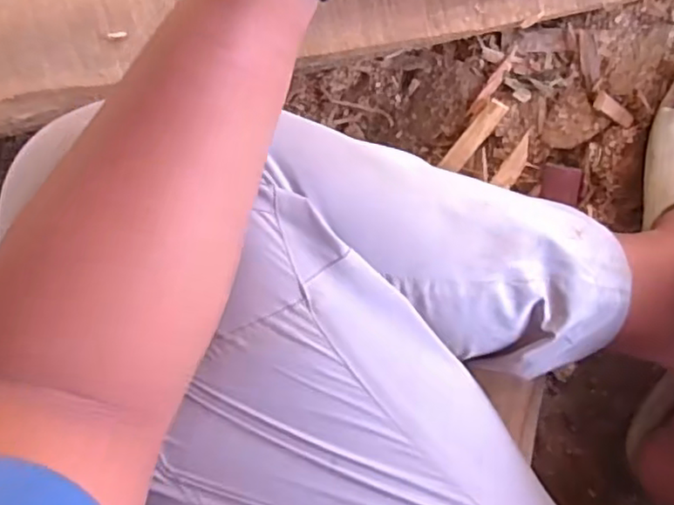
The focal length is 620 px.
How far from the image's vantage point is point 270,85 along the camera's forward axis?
11.83 inches

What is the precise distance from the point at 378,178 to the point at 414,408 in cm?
13.7

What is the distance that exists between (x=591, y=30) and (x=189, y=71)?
0.39m

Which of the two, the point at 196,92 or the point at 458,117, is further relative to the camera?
the point at 458,117

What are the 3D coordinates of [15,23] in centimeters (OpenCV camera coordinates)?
(-26.1, -19.3, 53.8)

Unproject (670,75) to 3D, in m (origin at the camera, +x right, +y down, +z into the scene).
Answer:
(0.307, -0.161, 0.511)

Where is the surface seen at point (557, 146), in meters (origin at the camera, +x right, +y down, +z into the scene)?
(0.205, -0.097, 0.541)

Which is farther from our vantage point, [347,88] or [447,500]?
[347,88]

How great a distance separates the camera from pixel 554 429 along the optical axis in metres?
0.62

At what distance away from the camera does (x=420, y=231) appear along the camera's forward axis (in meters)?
0.38

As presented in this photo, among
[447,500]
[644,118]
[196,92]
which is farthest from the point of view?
[644,118]

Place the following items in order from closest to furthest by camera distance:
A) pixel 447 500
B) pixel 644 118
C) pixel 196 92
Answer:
pixel 196 92
pixel 447 500
pixel 644 118

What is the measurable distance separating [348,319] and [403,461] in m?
0.09

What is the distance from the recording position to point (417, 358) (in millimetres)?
381

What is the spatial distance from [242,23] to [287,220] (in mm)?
115

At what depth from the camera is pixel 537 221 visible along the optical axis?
41.8cm

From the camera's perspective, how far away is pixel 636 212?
554mm

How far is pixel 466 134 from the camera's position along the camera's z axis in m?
0.54

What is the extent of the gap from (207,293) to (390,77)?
1.024 ft

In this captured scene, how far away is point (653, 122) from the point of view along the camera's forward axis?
0.53 meters

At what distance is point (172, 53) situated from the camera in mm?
280

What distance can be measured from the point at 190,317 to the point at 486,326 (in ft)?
0.63
